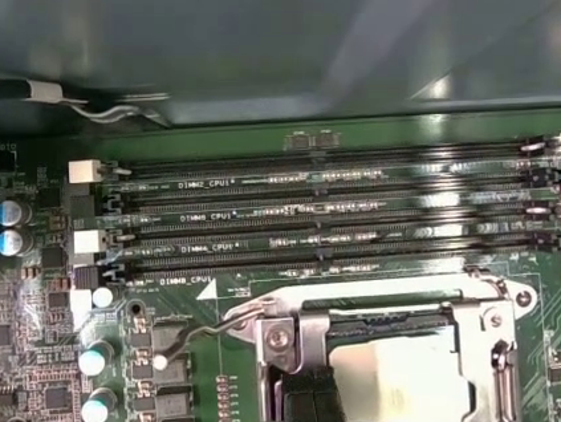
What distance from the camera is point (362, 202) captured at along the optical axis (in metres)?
0.17

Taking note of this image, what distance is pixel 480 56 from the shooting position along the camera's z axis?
114 mm

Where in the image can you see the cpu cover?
[309, 336]

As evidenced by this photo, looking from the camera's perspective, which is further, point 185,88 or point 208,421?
point 208,421

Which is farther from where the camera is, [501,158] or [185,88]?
[501,158]

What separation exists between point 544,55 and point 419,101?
0.05m

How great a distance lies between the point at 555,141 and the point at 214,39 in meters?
0.12

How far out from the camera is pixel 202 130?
0.549ft

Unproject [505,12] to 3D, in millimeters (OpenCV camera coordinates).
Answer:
(38, -34, 88)

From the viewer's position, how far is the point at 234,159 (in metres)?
0.17

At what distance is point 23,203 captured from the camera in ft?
0.53

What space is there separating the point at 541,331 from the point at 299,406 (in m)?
0.09

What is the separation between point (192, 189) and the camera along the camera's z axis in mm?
166

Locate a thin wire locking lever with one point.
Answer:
(204, 332)

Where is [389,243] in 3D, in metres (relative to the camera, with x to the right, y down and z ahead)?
(0.035, 0.010, 0.171)

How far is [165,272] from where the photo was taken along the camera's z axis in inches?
6.58

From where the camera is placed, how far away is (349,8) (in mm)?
85
